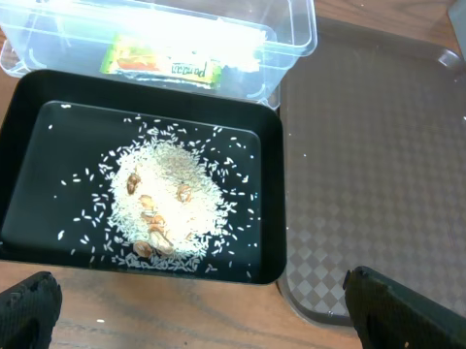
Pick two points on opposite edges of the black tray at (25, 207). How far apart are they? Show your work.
Actual size ≈ 18.6 cm
Opposite edges: (122, 271), (141, 86)
Size in pixels = sqrt((141 - 122)^2 + (271 - 86)^2) = 186 px
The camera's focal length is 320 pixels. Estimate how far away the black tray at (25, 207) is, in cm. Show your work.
Distance = focal length * actual size / size in pixels = 320 * 18.6 / 186 = 32.0 cm
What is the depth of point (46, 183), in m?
0.31
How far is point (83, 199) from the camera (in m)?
0.31
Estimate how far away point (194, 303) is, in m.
0.29
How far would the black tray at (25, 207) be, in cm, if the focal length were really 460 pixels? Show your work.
Distance = focal length * actual size / size in pixels = 460 * 18.6 / 186 = 46.0 cm
